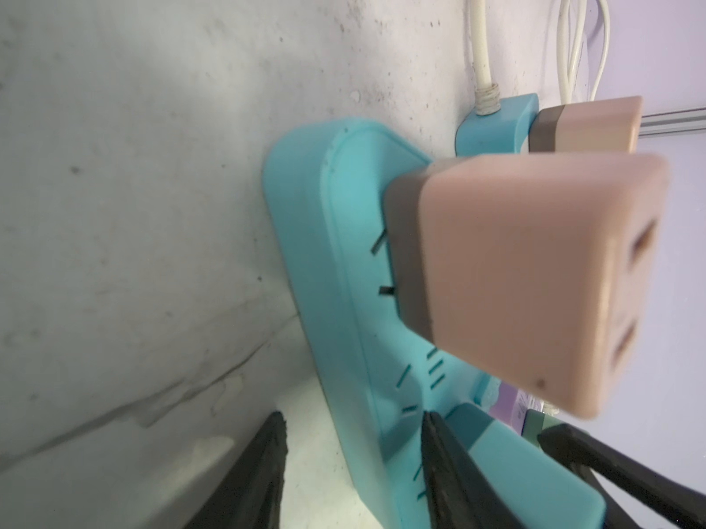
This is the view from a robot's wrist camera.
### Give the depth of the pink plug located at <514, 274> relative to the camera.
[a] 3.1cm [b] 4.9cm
b

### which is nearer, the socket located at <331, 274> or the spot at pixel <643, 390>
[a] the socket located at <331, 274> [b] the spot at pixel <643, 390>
a

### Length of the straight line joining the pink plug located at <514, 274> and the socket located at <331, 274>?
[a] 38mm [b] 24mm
a

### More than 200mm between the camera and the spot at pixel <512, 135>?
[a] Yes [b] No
b

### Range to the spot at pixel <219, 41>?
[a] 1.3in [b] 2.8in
b

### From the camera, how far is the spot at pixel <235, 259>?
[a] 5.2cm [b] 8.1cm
b

